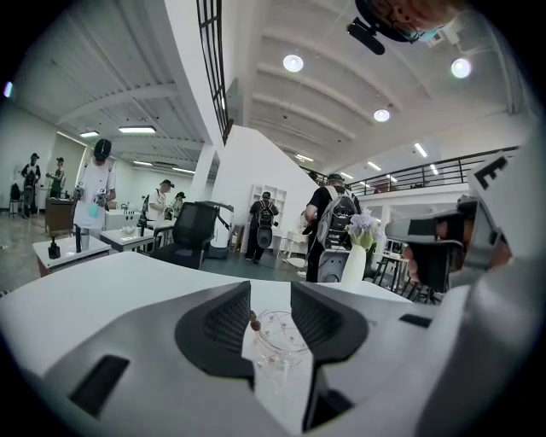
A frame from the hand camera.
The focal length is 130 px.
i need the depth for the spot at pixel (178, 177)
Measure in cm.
553.2cm.
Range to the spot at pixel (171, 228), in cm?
132.0cm.
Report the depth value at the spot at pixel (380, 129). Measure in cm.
447.1cm.
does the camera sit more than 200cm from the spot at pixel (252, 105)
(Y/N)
Y.
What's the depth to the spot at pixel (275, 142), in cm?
828.2cm.
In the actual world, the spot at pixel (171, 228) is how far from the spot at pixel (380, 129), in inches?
335.3in.
